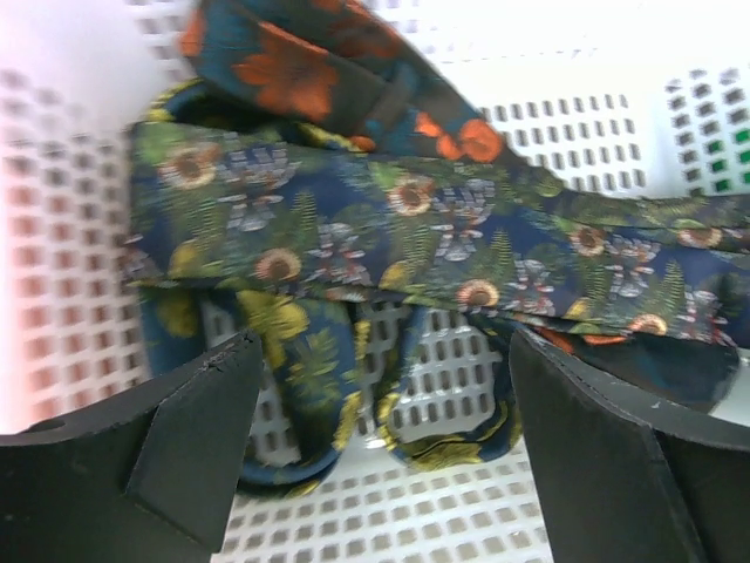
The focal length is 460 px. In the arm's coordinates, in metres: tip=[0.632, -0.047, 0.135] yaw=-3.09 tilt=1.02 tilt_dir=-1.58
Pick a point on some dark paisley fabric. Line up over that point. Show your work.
Dark paisley fabric: pixel (272, 216)
Spot straight below the gripper: (370, 344)
Gap right in the image ~ -0.043 m
Gap up in the image ~ 0.051 m
Image right, in the arm's axes = (cos(yaw), sin(yaw)) = (cos(-3.09), sin(-3.09)) = (-0.999, -0.052)
Image up, in the arm's axes = (-sin(yaw), cos(yaw)) = (0.052, -0.999)
Move = gap right * image right + gap up * image up = -0.043 * (-0.999, -0.052) + 0.051 * (0.052, -0.999) = (0.046, -0.049) m
Target = tip + move = (0.632, -0.047) + (0.046, -0.049) = (0.678, -0.096) m
Length of the move = sqrt(0.046**2 + (-0.049)**2) = 0.067 m
Lined up already (within 0.02 m)? 0.067 >= 0.02, so no
